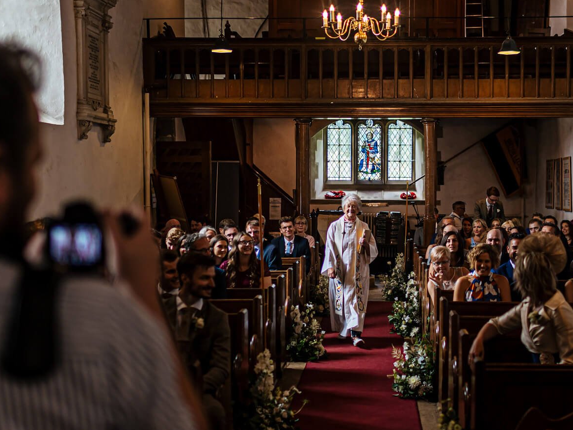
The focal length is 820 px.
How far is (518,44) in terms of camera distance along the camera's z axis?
40.6 feet

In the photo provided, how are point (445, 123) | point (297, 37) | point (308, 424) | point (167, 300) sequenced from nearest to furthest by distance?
point (167, 300)
point (308, 424)
point (297, 37)
point (445, 123)

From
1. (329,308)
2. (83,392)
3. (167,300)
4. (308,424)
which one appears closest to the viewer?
(83,392)

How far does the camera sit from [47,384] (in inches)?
39.2

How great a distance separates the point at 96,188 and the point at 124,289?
10.1m

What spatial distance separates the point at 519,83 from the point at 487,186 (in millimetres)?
6299

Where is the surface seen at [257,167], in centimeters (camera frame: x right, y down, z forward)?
(-65, -110, 1925)

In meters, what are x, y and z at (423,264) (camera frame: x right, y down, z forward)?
(1.63, 0.59, 9.67)

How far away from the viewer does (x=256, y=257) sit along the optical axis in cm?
833

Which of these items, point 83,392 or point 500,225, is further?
point 500,225

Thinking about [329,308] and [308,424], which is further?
[329,308]

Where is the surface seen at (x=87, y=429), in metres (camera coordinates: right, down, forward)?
(-0.24, 0.26, 1.02)

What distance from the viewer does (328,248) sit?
32.2 ft

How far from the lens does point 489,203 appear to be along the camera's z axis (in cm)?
1422

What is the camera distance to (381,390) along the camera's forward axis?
288 inches

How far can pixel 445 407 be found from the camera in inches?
212

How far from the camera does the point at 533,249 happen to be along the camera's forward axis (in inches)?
164

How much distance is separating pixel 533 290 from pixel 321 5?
500 inches

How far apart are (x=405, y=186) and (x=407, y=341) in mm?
10350

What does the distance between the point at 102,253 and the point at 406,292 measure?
958 cm

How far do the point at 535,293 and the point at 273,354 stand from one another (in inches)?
151

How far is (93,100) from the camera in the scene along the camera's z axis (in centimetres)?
1072

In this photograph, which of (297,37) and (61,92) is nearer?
(61,92)
